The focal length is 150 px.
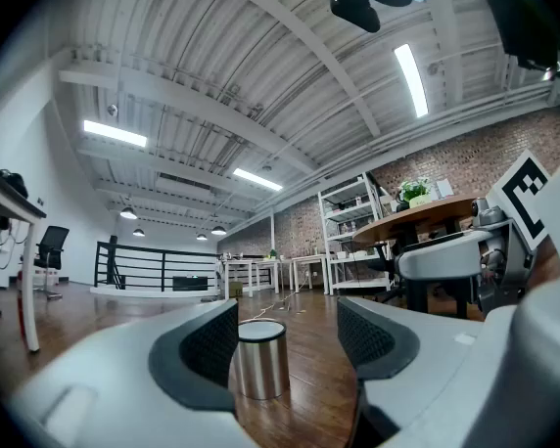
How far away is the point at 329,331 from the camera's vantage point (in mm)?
980

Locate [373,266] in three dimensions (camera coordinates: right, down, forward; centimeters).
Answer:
(109.9, 50.1, 151.0)

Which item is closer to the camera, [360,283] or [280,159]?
[360,283]

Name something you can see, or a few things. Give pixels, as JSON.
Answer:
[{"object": "wastebasket", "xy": [261, 360]}]

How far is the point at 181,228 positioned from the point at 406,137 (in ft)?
25.84

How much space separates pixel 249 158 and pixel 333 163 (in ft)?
6.20

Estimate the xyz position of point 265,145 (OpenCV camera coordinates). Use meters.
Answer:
(-0.267, -1.429, 2.507)

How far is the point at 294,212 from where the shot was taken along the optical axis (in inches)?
168.94

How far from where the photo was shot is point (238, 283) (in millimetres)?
3116

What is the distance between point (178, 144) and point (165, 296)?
312.9cm

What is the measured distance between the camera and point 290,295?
2657mm

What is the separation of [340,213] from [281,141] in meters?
1.80

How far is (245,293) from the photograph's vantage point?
10.497 ft

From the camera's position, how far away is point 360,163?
2956mm

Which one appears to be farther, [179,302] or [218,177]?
[218,177]

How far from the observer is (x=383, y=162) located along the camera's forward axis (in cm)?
254.7

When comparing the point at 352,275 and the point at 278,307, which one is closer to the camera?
the point at 278,307

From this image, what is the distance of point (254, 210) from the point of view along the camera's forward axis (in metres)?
5.98
